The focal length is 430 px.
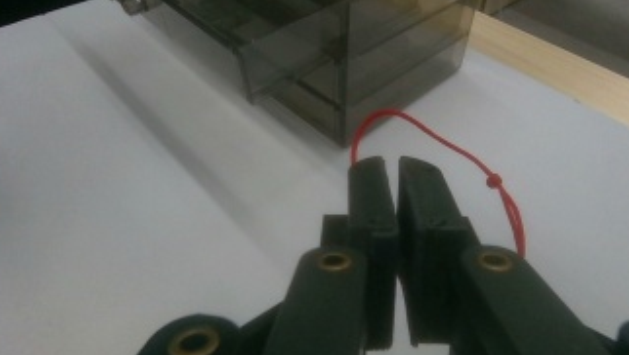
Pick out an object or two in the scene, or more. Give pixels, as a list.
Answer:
- red string (501, 186)

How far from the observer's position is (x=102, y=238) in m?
0.248

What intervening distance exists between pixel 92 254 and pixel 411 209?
21.6 centimetres

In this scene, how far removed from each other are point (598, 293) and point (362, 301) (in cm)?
20.9

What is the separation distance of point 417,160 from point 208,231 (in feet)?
0.573

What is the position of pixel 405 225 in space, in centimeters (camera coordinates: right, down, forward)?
(1.9, 1.0, 8.5)

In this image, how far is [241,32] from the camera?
0.946 feet

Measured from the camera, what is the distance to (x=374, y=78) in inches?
10.13

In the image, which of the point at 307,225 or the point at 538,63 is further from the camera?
the point at 538,63

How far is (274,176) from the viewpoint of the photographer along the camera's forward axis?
0.272 metres

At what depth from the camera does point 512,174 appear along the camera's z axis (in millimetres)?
263

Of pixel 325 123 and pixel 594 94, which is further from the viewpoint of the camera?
pixel 594 94

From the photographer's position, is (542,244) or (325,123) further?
(325,123)

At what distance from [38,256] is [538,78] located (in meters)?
0.388

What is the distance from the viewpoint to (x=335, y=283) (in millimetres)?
65

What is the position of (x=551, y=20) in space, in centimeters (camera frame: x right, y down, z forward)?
(96.5, -63.9, 161.9)

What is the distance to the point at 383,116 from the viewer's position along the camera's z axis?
0.964 feet

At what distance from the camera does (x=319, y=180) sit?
268 millimetres
